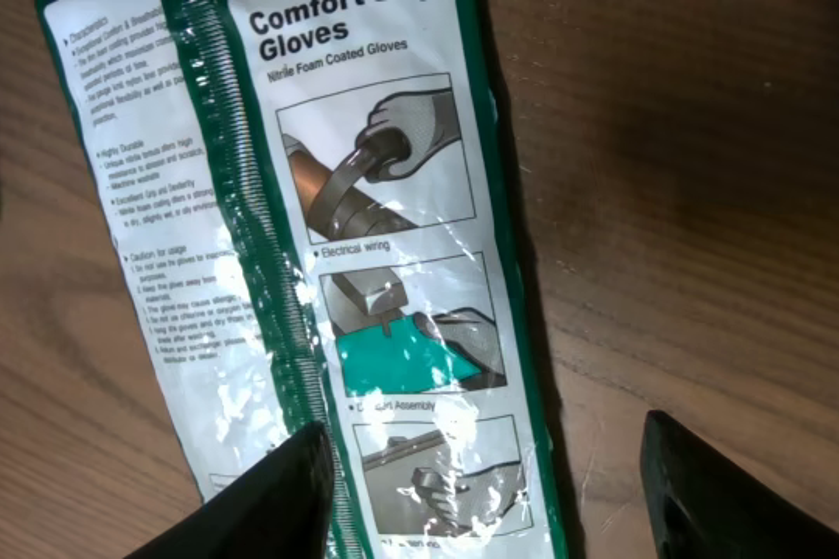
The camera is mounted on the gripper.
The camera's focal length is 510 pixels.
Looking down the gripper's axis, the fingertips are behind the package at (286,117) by 0.07 m.
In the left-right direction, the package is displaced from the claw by 0.05 m left.
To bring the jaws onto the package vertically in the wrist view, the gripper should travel 0.05 m up.
